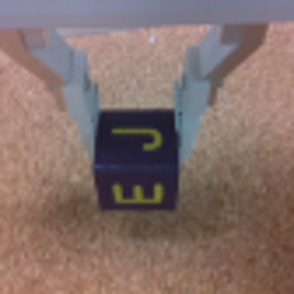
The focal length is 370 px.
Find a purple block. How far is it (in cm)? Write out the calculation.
Position in the image: (138, 155)
Edge pixels: (96, 159), (176, 159)
Apparent size = 176 - 96 = 80 px
Real size ≈ 3.4 cm
Depth = focal length · real size / apparent size = 370 · 3.4 / 80 = 15.7 cm
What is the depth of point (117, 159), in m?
0.157
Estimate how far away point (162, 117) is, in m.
0.170
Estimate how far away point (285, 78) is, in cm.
28.1
